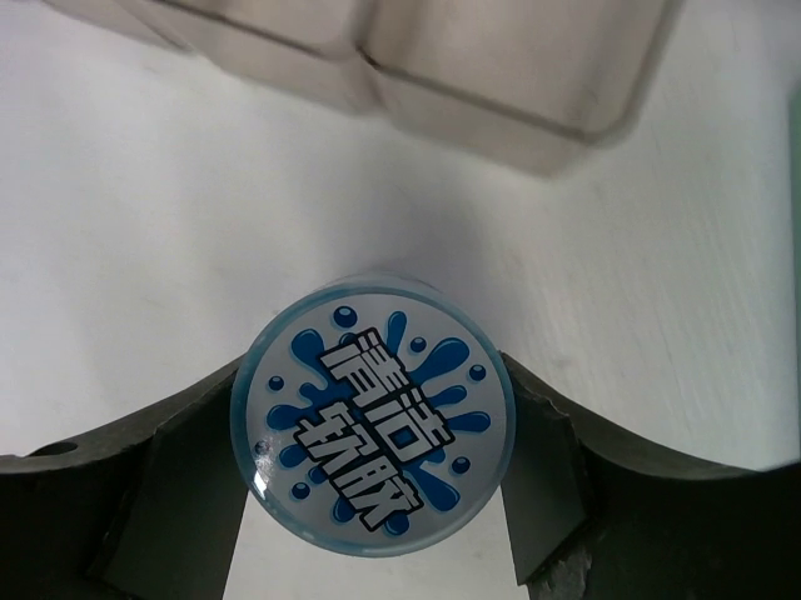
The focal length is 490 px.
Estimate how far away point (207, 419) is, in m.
0.096
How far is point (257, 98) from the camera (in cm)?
19.6
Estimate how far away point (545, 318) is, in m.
0.193
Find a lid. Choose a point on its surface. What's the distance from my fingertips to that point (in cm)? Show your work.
Where the fingertips would meet: pixel (380, 362), depth ≈ 14.9 cm
Lid: pixel (373, 405), depth ≈ 10.3 cm
Forward = object depth - fingertip depth = 10.3 - 14.9 = -4.6 cm
Right of the fingertips ≈ 0.1 cm
Down from the fingertips ≈ 0.4 cm
Straight-line distance = √(forward² + right² + down²) = √((-4.6)² + 0.1² + 0.4²) = 4.6 cm
